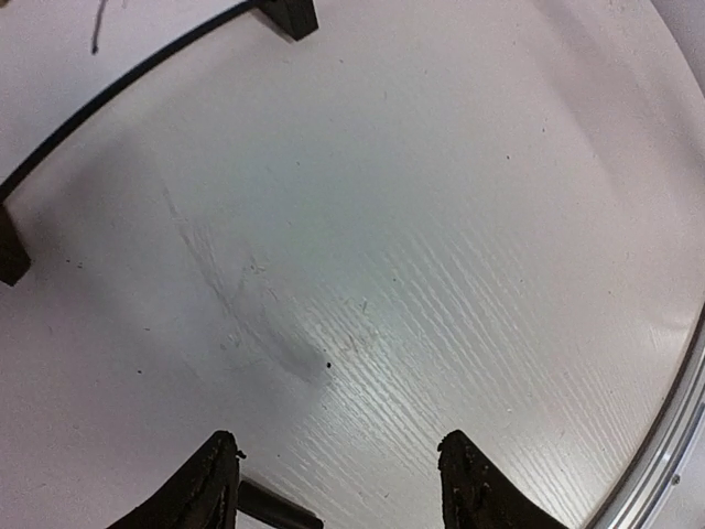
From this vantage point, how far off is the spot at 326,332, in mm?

149 mm.

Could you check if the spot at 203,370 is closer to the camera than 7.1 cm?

No.

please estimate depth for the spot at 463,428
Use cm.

16.4 cm.

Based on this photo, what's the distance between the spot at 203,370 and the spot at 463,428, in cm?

12.3 cm.

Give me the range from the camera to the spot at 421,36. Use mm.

173 mm.

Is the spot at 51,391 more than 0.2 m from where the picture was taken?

No.

